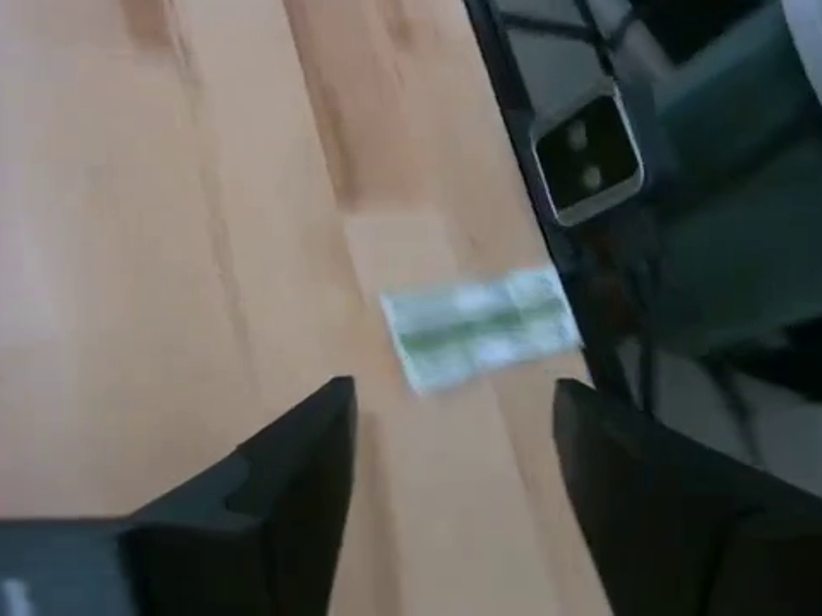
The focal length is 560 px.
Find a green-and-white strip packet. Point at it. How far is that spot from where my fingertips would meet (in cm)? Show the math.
Where the fingertips would meet: pixel (462, 409), depth: about 11.0 cm
Green-and-white strip packet: pixel (470, 327), depth: about 20.8 cm
Forward = object depth - fingertip depth = 20.8 - 11.0 = 9.8 cm
Right of the fingertips: about 1.2 cm
Down from the fingertips: about -1.4 cm
Straight-line distance = sqrt(forward^2 + right^2 + down^2) = sqrt(9.8^2 + 1.2^2 + (-1.4)^2) = 10.0 cm
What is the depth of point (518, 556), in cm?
19.1
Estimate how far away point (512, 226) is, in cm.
23.6
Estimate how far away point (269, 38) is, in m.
0.20
